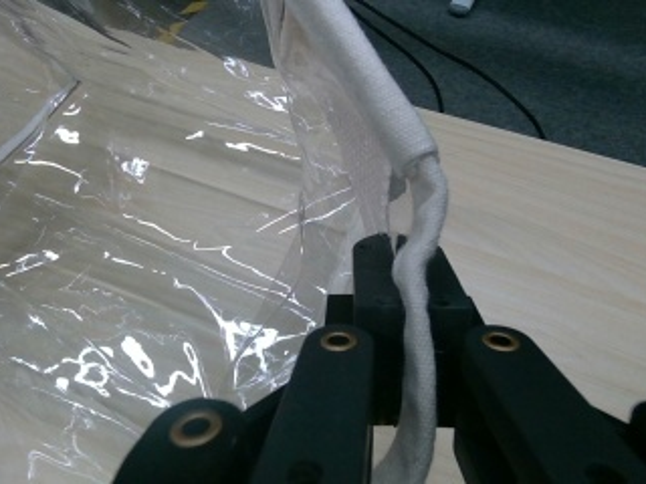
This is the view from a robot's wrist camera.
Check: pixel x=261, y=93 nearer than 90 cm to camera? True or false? true
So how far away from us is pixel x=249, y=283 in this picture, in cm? about 30.3 cm
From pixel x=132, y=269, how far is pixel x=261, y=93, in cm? about 18.9 cm
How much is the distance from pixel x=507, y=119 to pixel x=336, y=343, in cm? about 130.2 cm
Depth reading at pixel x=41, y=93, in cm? about 41.5 cm
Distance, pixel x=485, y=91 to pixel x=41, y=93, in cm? about 117.2 cm
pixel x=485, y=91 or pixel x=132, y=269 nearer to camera pixel x=132, y=269
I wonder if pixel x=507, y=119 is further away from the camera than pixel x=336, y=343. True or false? true
